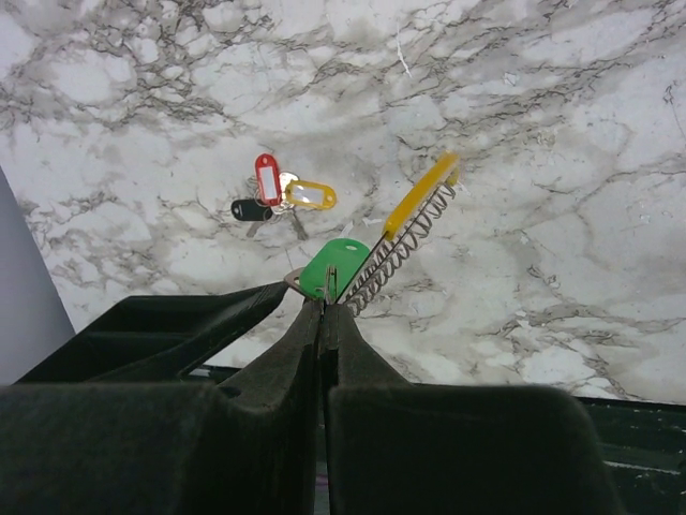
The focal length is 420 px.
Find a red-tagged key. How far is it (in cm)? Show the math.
Position in the image: (265, 163)
Endpoints: (263, 154), (274, 205)
Size in pixels = √((274 − 263)² + (205 − 154)²) = 52 px
Actual size ≈ 4.8 cm
Distance = focal length × actual size ÷ size in pixels = 420 × 4.8 ÷ 52 = 38.8 cm
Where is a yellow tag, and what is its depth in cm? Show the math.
Position in the image: (306, 193)
Endpoints: (285, 190), (335, 199)
Size in pixels = √((335 − 285)² + (199 − 190)²) = 51 px
Actual size ≈ 4.9 cm
Distance = focal length × actual size ÷ size in pixels = 420 × 4.9 ÷ 51 = 40.4 cm
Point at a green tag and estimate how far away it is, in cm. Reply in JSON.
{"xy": [344, 252], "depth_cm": 18.8}
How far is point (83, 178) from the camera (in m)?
0.491
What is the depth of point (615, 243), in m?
0.317
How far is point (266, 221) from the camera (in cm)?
42.1
